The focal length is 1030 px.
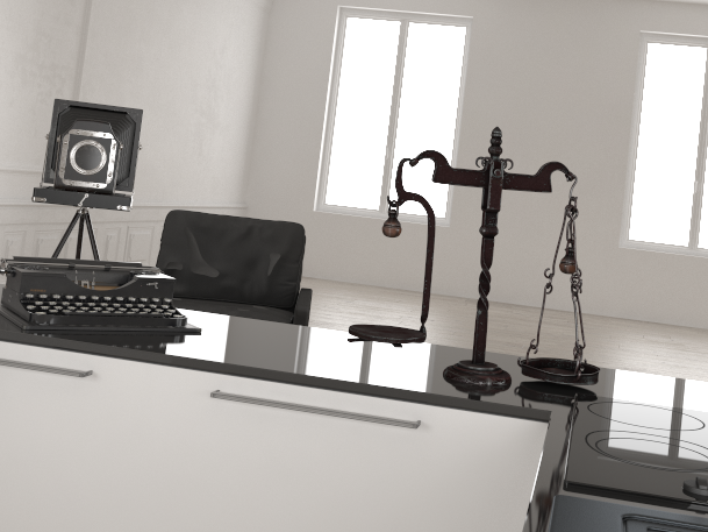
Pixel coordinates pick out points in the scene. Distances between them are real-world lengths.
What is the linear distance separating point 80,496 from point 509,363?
882mm

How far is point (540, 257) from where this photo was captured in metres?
12.4

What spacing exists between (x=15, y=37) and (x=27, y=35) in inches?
6.2

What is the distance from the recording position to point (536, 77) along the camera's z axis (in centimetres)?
1228

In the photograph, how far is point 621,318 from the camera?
12136 millimetres

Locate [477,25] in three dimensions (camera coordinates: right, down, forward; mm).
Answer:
(1519, -2966, 12413)

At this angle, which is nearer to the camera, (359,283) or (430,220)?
(430,220)

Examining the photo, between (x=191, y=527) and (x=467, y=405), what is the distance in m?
0.54

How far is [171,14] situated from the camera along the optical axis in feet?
33.7

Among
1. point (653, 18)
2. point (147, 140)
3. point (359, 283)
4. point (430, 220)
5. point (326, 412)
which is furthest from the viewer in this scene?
point (359, 283)

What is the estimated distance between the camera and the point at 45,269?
2.22 meters

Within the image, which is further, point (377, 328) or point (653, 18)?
point (653, 18)

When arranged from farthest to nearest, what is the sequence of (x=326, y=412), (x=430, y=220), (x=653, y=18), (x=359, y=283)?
(x=359, y=283) → (x=653, y=18) → (x=430, y=220) → (x=326, y=412)

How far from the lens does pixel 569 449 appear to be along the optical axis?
4.84ft

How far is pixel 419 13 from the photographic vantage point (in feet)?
41.5

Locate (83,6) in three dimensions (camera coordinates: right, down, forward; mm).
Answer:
(-2278, -2177, 8614)

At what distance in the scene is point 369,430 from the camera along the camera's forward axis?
6.04 feet

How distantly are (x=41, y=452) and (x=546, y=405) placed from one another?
92 centimetres

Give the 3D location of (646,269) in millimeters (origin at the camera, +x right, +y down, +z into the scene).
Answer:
(3474, 50, 12097)

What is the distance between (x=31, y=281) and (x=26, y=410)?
0.29 m

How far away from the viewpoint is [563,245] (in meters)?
12.3

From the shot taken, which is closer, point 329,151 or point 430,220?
point 430,220

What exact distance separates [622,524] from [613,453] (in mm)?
325
